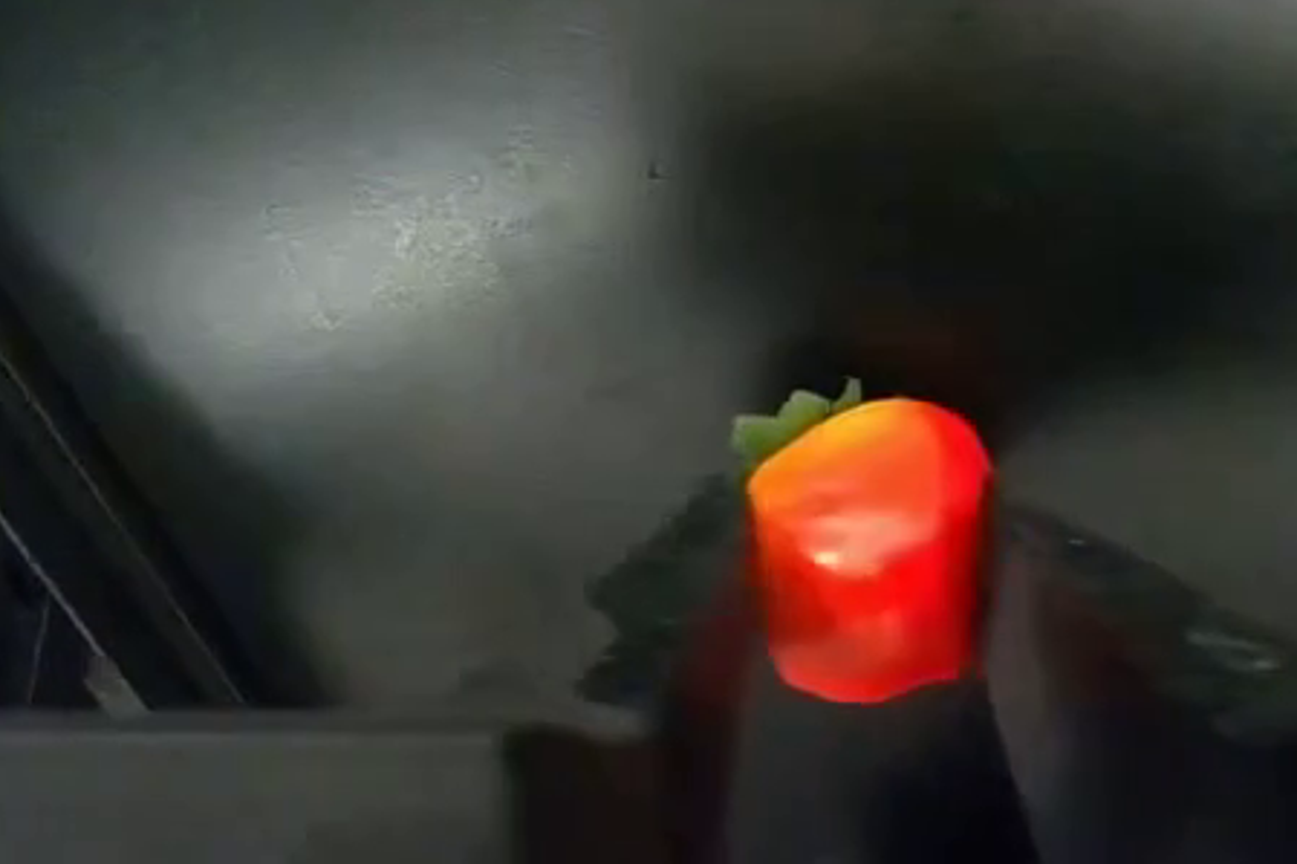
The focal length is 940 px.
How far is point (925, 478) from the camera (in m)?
0.094
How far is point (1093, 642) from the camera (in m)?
0.071
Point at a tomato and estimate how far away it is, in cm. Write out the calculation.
Location: (868, 492)
Endpoints: (869, 403), (869, 700)
Size in pixels = 700 - 403 = 297 px
Actual size ≈ 3.1 cm
Distance from the camera = focal length × actual size / size in pixels = 940 × 3.1 / 297 = 9.8 cm
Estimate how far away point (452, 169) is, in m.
0.118
